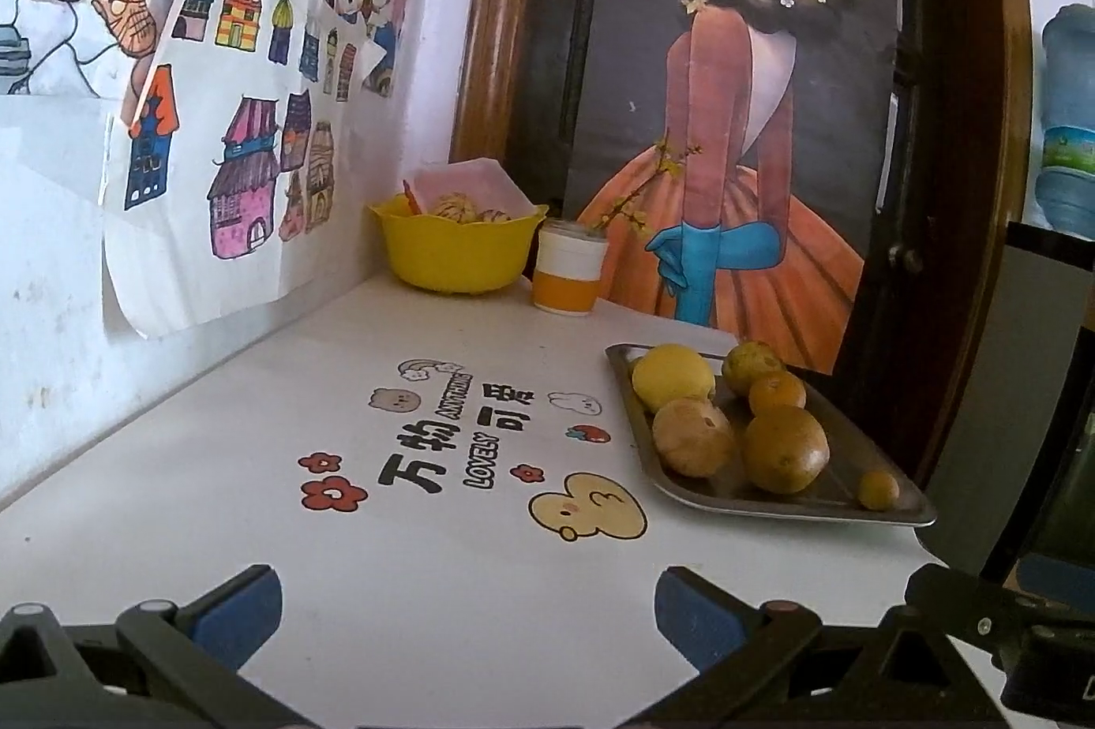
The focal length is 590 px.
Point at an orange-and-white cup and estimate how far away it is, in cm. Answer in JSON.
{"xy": [568, 275], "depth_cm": 66.1}
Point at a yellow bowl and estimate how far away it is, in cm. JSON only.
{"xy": [455, 248], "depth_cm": 62.3}
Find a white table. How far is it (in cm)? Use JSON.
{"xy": [226, 480], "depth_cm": 26.3}
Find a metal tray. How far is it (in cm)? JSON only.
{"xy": [803, 504], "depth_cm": 29.7}
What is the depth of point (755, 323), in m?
1.000
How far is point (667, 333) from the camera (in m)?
0.686
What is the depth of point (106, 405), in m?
0.278
